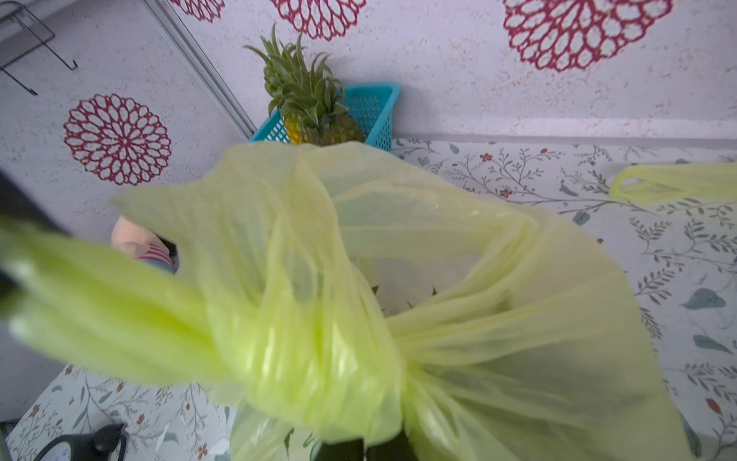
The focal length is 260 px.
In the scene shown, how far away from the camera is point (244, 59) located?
0.58 metres

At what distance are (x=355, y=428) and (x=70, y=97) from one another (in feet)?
2.37

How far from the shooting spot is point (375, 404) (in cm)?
7.2

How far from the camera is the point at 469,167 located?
423 millimetres

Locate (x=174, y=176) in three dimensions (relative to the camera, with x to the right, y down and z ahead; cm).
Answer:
(-46.6, -11.2, 62.8)

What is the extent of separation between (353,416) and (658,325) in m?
0.33

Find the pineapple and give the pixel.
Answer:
[315,115]

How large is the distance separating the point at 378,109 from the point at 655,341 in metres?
0.45

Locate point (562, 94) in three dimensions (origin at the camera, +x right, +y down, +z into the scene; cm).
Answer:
(29.6, -18.4, 38.6)

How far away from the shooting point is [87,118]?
0.49m

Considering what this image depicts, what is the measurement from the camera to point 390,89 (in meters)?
0.43

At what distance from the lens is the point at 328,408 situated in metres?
0.07

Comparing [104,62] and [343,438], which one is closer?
[343,438]

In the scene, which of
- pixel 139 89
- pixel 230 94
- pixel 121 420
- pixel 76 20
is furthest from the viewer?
pixel 230 94

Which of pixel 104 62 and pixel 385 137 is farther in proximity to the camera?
pixel 104 62

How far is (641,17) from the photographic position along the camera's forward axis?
0.29m

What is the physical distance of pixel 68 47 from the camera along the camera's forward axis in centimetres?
45.6

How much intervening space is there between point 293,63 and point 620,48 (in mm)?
422
